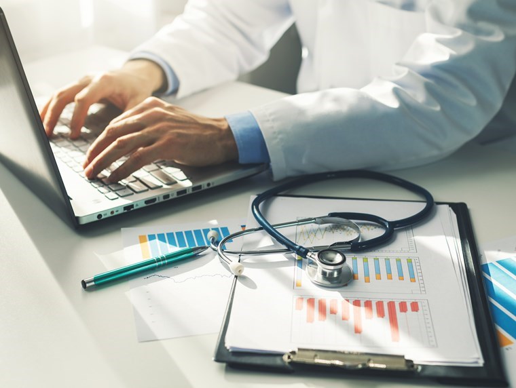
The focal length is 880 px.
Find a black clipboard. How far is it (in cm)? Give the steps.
Position in the image: (395, 366)
Edges: (216, 360), (491, 319)
Size in pixels = sqrt((491 - 216)^2 + (360 - 319)^2) = 278 px
True size: about 23.0 cm
Depth = focal length * true size / size in pixels = 880 * 23.0 / 278 = 72.8 cm
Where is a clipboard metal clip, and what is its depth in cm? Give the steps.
Position in the image: (349, 359)
Edges: (283, 355), (417, 366)
Size in pixels = sqrt((417 - 283)^2 + (366 - 355)^2) = 134 px
True size: about 11.1 cm
Depth = focal length * true size / size in pixels = 880 * 11.1 / 134 = 72.9 cm
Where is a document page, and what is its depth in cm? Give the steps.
Position in the image: (374, 298)
Edges: (237, 282), (468, 294)
Size in pixels = sqrt((468 - 237)^2 + (294 - 282)^2) = 231 px
True size: about 20.8 cm
Depth = focal length * true size / size in pixels = 880 * 20.8 / 231 = 79.2 cm
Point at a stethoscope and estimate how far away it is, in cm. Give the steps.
Position in the image: (324, 256)
Edges: (218, 254), (432, 207)
Size in pixels = sqrt((432 - 218)^2 + (254 - 207)^2) = 219 px
True size: about 21.4 cm
Depth = focal length * true size / size in pixels = 880 * 21.4 / 219 = 86.0 cm
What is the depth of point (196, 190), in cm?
98.3
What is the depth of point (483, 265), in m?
0.86
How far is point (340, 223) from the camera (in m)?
0.92
